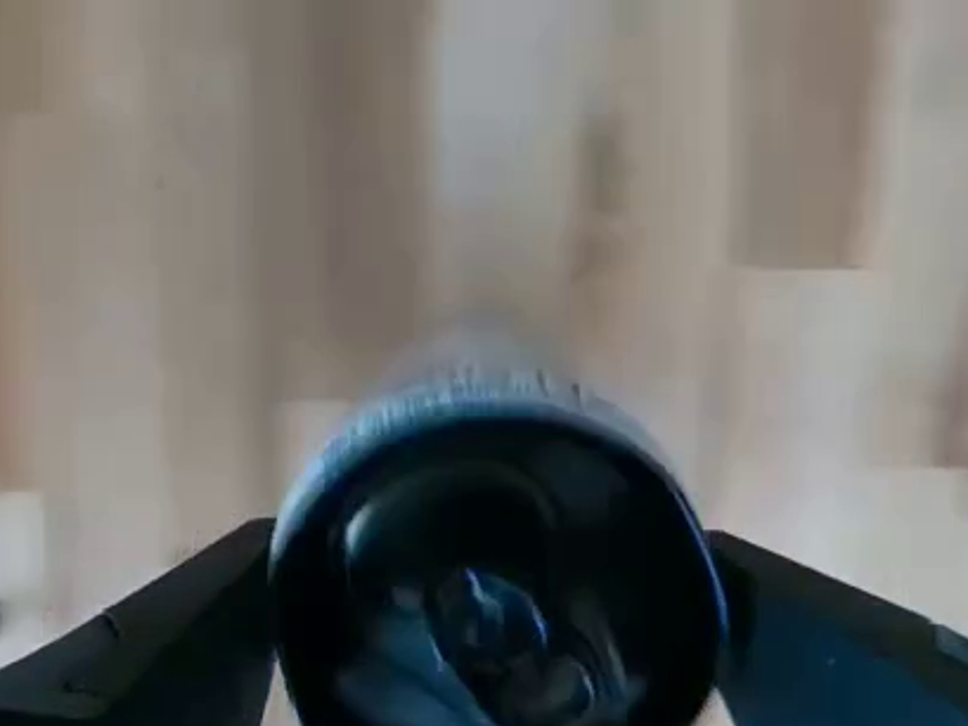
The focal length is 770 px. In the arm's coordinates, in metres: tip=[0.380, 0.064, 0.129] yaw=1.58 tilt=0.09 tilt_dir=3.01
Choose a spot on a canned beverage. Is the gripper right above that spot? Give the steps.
Canned beverage: at (500, 599)
Where the gripper would land: (508, 554)
Offset right in the image ≈ -0.003 m
Offset up in the image ≈ 0.003 m
Image right, in the arm's axes = (cos(yaw), sin(yaw)) = (cos(1.58), sin(1.58)) = (-0.009, 1.000)
Image up, in the arm's axes = (-sin(yaw), cos(yaw)) = (-1.000, -0.009)
Move = offset right * image right + offset up * image up = -0.003 * (-0.009, 1.000) + 0.003 * (-1.000, -0.009) = (-0.003, -0.003) m
Target = tip + move = (0.380, 0.064) + (-0.003, -0.003) = (0.377, 0.061) m
Distance to move = sqrt((-0.003)^2 + (-0.003)^2) = 0.004 m
Lined up (within 0.02 m)? 0.004 < 0.02, so yes
